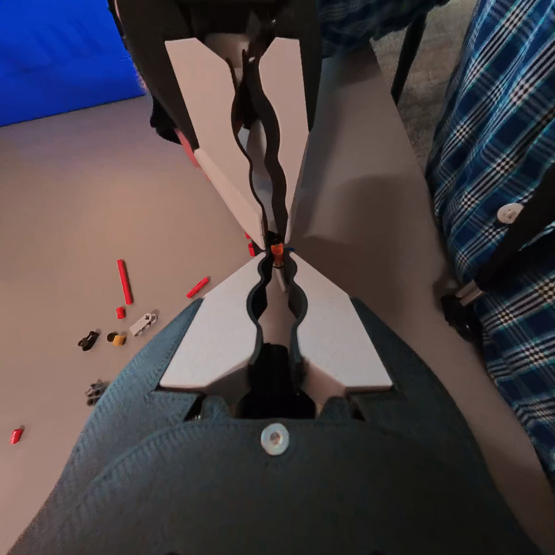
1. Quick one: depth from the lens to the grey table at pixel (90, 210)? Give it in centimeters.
About 25.2 centimeters.
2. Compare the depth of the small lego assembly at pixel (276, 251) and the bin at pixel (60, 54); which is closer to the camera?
The small lego assembly.
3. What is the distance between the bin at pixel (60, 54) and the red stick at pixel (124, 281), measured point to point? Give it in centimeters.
About 25.1 centimeters.
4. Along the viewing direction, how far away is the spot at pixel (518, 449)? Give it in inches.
About 5.5 inches.
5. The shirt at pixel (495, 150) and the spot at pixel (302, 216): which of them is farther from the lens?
The spot at pixel (302, 216).
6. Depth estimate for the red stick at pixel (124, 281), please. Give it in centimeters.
About 21.3 centimeters.
